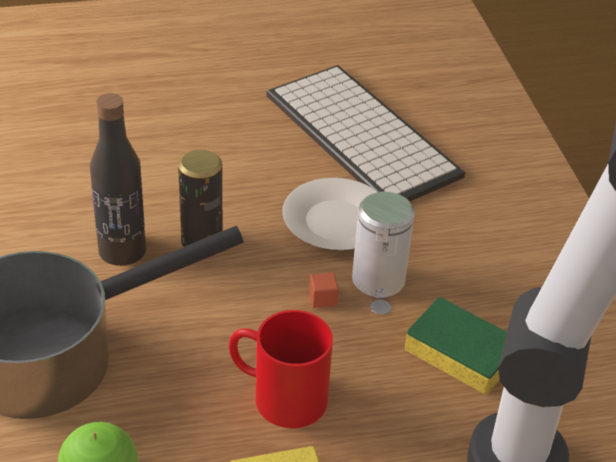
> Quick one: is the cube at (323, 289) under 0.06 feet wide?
No.
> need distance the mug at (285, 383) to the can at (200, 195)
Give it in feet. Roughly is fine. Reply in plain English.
The distance separating the mug at (285, 383) and the can at (200, 195) is roughly 1 foot.
